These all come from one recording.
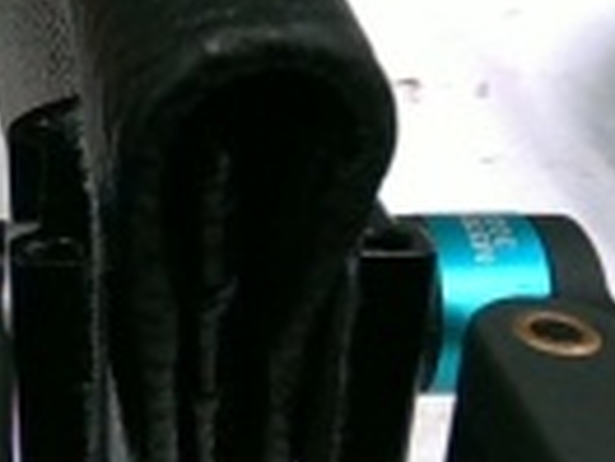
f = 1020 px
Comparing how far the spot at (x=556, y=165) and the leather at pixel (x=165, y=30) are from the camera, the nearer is the leather at pixel (x=165, y=30).
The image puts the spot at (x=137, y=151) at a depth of 2.8 inches.
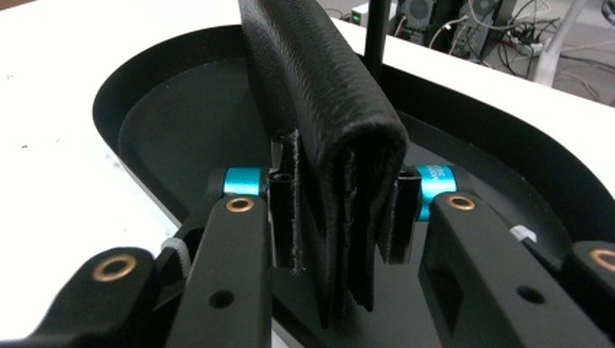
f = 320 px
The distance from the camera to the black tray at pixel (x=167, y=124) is 8.6 inches.
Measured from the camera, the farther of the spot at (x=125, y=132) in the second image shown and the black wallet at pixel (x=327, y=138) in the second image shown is the spot at (x=125, y=132) in the second image shown.
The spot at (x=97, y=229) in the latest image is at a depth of 6.5 inches.
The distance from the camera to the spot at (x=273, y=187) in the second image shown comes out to 3.3 inches.
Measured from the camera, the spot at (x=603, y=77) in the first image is 13.1 inches away.
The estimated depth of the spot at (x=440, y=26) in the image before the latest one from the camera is 13.8 inches.
